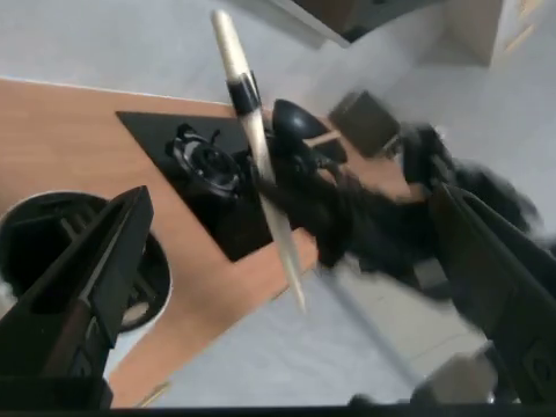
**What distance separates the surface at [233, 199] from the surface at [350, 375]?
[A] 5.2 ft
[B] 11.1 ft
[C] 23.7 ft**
[A]

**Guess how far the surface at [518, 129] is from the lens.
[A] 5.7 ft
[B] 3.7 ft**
[A]

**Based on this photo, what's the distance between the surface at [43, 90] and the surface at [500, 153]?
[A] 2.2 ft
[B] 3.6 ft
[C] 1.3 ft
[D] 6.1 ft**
[D]

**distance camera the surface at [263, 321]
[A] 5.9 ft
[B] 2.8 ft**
[A]

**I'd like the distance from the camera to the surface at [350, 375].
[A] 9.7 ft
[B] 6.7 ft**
[B]

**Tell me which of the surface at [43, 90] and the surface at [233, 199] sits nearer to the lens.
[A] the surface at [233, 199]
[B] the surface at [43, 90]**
[B]

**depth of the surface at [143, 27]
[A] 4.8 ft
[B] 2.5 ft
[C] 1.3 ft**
[B]

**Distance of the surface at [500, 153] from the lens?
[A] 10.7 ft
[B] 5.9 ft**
[B]

